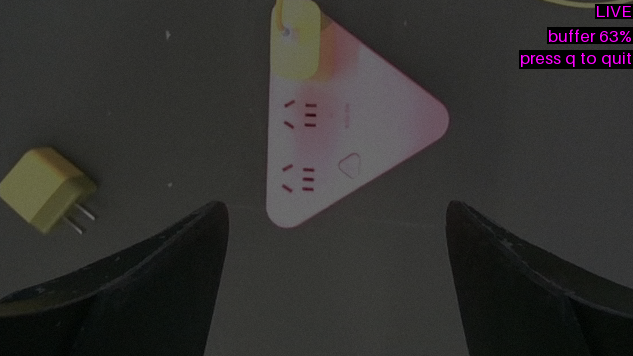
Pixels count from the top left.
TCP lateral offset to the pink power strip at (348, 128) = 0.4 centimeters right
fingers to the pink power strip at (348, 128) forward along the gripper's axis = 11.3 centimeters
